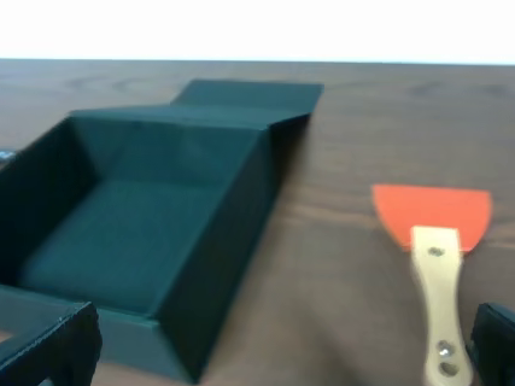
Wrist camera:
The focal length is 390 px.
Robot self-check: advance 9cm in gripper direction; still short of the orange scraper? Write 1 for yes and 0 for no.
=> 1
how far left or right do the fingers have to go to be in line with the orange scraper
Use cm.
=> Estimate: 12.2cm right.
